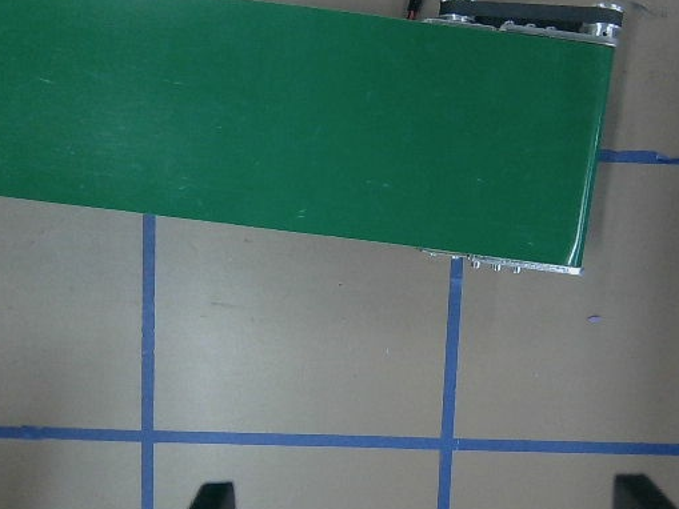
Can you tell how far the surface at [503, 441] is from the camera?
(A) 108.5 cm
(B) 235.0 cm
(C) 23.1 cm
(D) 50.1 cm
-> (D) 50.1 cm
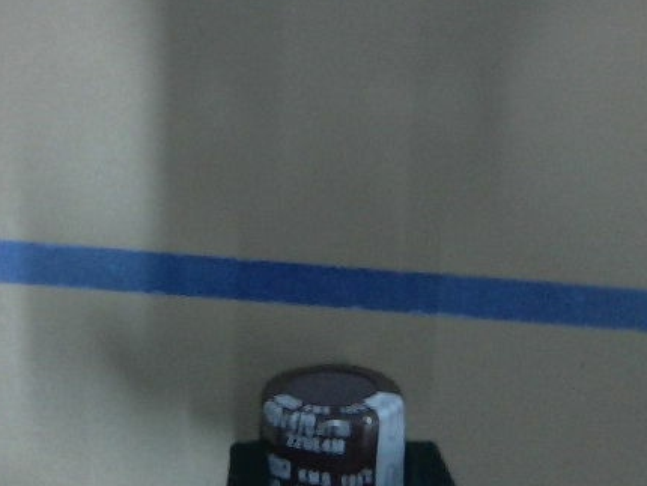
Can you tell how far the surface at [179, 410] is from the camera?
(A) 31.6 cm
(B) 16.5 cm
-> (B) 16.5 cm
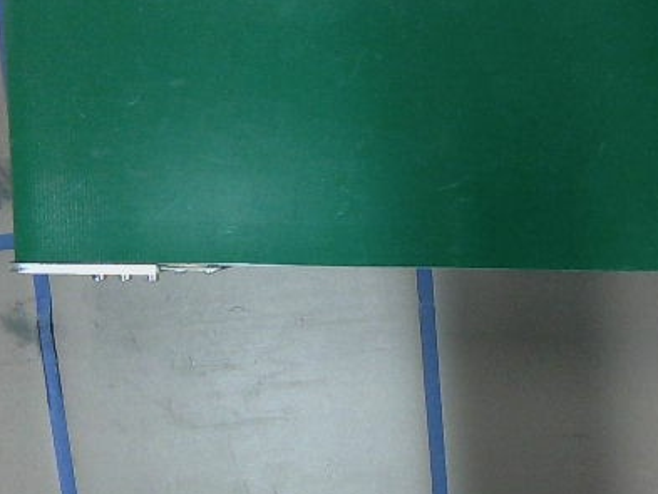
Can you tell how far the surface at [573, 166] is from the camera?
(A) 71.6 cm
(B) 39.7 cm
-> (B) 39.7 cm
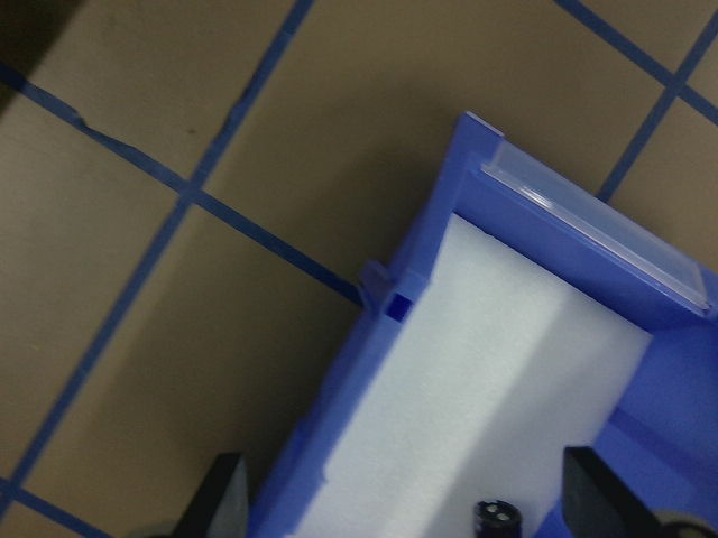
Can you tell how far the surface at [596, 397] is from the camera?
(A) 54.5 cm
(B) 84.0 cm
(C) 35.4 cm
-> (C) 35.4 cm
